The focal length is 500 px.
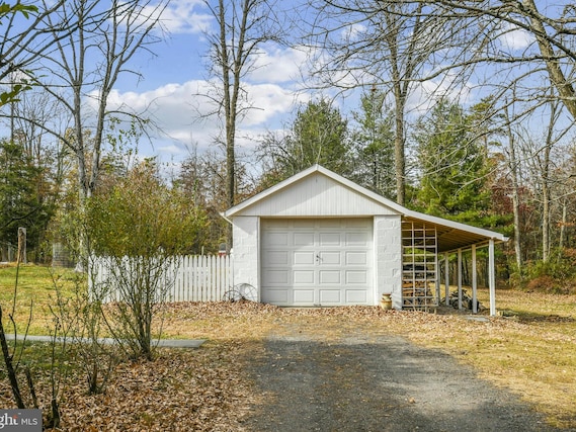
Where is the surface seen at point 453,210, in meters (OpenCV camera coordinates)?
(8.30, -0.25, 25.05)

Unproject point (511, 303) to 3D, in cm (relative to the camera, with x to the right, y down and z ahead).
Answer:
(852, 332, 1893)

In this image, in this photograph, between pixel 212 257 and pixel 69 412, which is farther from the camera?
pixel 212 257

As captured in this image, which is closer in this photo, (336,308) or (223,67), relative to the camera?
(336,308)

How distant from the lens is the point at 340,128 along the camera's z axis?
82.1ft

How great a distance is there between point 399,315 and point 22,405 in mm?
9670

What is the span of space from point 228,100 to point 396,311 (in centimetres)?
1156

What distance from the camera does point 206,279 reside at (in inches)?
554

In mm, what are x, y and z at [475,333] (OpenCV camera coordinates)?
(3672, 2302, 9757)

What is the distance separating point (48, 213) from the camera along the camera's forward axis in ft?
84.0

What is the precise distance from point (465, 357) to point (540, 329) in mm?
4464

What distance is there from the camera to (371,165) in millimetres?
26872

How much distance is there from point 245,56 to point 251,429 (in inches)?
692

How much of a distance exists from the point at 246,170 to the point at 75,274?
24078 millimetres

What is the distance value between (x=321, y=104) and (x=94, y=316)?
3.35m

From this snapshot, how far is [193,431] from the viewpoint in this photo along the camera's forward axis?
450 cm

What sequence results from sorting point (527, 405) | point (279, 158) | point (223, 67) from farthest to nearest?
1. point (279, 158)
2. point (223, 67)
3. point (527, 405)

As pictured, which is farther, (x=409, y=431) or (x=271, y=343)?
(x=271, y=343)

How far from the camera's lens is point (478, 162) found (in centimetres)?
740

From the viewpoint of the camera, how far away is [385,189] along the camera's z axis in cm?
2613

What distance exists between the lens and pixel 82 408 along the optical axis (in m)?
4.76

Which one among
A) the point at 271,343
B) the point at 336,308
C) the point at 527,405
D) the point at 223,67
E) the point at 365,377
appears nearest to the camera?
the point at 527,405

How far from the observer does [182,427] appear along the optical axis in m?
4.56
